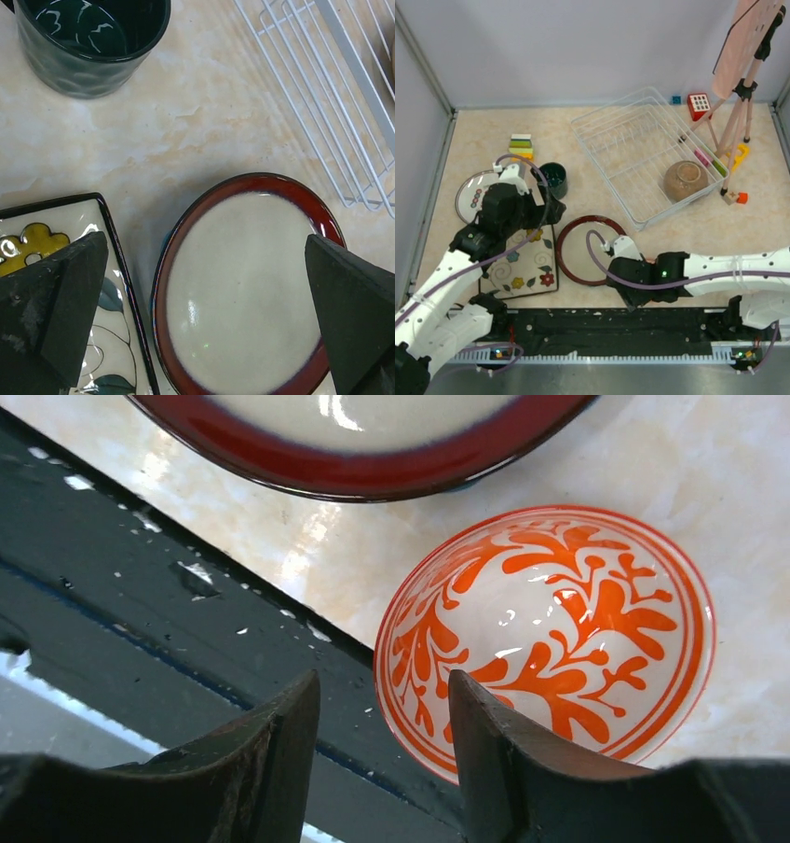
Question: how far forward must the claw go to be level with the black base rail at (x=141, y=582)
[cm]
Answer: 6.0 cm.

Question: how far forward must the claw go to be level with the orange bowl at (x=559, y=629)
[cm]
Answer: 2.4 cm.

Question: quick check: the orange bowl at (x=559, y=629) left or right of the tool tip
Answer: Right.

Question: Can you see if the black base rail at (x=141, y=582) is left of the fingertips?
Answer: Yes.

